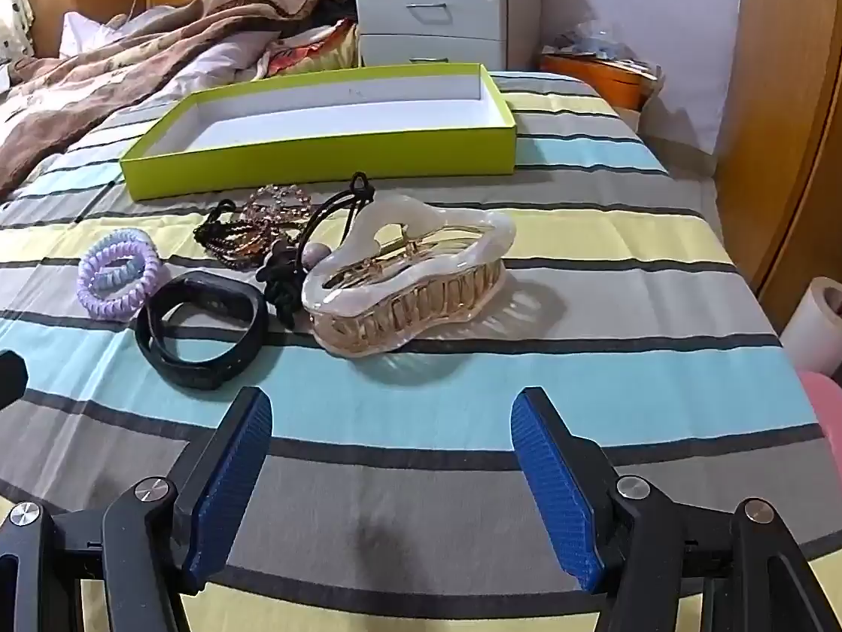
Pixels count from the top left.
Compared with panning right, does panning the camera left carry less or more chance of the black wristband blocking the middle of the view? More.
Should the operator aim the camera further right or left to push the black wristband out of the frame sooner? Right.
